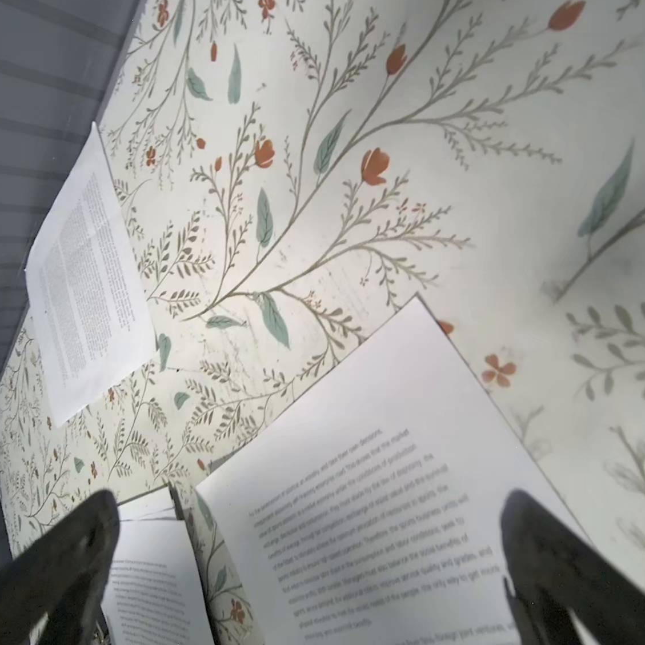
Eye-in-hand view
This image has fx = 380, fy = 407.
Is the robot's tool lined up with the sheet near (356, 505), allowing 4 centimeters of error? Reply YES or NO.

NO

4.5 centimeters forward along the gripper axis — would that still leave it short of the sheet near (356, 505)? Reply YES or NO.

YES

